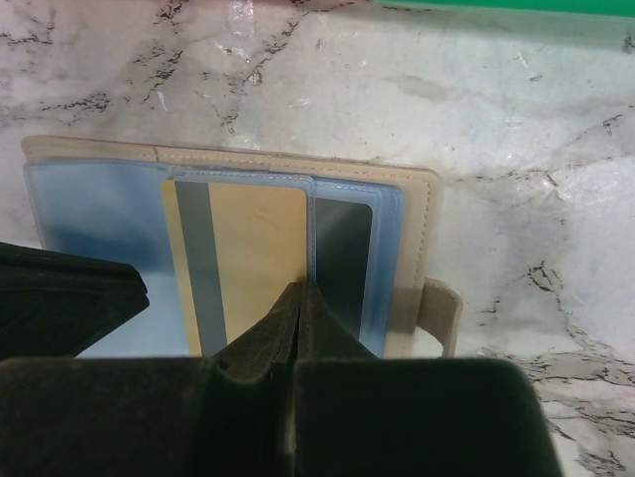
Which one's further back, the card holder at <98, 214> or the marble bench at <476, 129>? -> The card holder
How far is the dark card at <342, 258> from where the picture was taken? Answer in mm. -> 143 mm
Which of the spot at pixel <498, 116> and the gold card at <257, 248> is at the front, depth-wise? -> The spot at pixel <498, 116>
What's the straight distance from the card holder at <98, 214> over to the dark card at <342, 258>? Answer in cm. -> 9.8 cm
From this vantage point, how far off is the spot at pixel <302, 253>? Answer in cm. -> 14.5 cm
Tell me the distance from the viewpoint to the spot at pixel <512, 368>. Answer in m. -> 0.034 m
